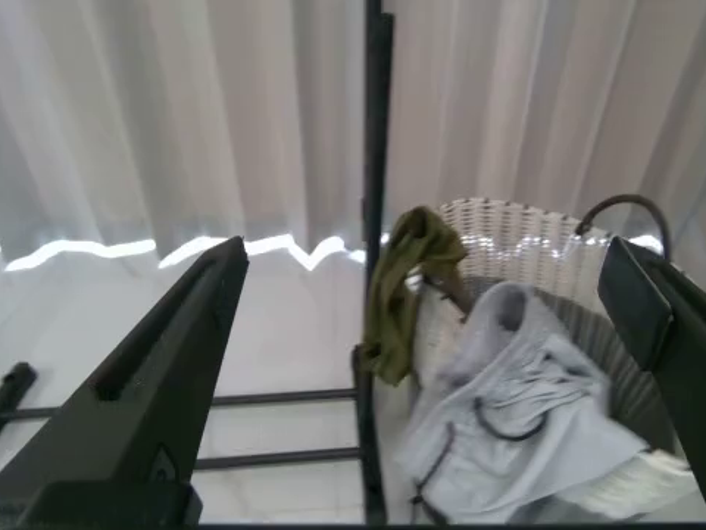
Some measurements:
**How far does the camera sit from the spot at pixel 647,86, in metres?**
Around 1.220 m.

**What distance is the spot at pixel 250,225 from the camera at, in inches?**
Around 57.8 in.

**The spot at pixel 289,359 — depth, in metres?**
Around 1.126 m.

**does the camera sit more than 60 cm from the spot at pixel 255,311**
Yes.

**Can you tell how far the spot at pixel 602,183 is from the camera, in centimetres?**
Around 139.7 cm.

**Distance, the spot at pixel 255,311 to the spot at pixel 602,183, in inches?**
Around 43.1 in.

